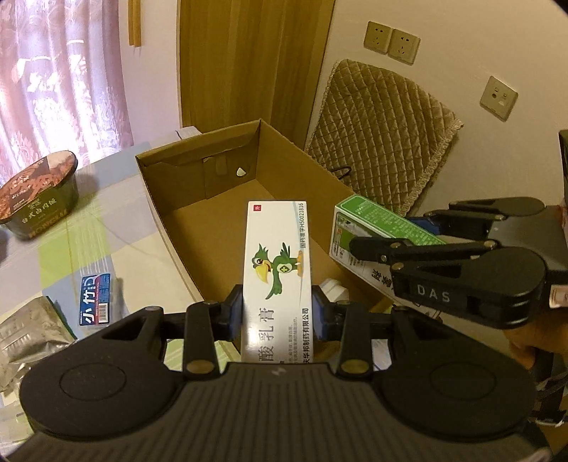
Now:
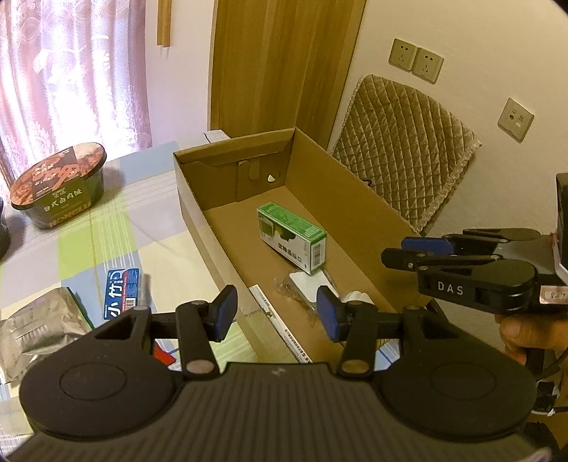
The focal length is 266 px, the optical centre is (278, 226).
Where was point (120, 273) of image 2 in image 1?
[93, 279]
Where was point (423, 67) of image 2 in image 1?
[399, 49]
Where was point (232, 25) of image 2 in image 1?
[197, 20]
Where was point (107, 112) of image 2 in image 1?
[87, 116]
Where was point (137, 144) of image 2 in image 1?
[119, 144]
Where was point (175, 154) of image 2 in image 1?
[137, 156]
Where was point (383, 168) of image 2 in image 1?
[362, 154]
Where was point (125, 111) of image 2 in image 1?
[105, 112]
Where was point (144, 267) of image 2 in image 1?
[117, 271]
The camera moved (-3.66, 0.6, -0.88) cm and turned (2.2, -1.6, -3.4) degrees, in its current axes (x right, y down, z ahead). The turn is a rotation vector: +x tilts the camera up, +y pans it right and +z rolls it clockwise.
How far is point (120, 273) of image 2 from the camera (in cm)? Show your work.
In image 1: (93, 279)
Lens distortion: too large to triangulate
Depth by eye: about 30.4 cm
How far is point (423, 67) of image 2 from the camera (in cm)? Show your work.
In image 1: (399, 49)
Lens distortion: too large to triangulate
Depth by eye: about 57.0 cm
